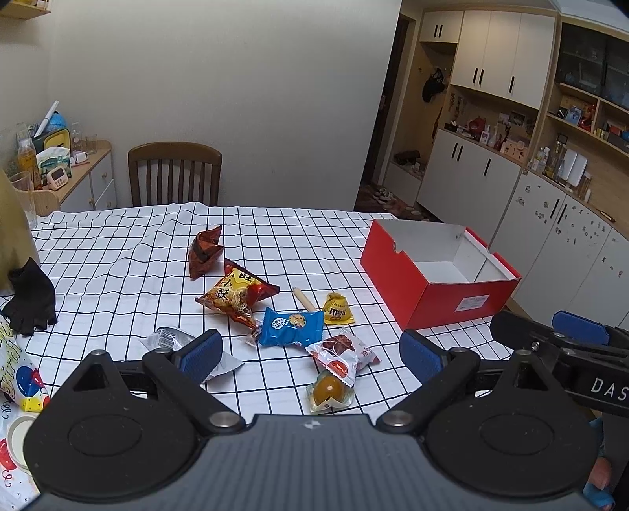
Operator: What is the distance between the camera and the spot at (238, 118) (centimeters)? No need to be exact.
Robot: 117
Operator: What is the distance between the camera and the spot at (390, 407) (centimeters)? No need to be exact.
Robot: 35
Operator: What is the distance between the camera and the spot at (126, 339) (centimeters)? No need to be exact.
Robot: 36
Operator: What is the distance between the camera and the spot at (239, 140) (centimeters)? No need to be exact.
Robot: 124
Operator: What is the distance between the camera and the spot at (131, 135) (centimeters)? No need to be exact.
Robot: 103
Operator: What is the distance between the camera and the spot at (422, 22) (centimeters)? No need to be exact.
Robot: 219
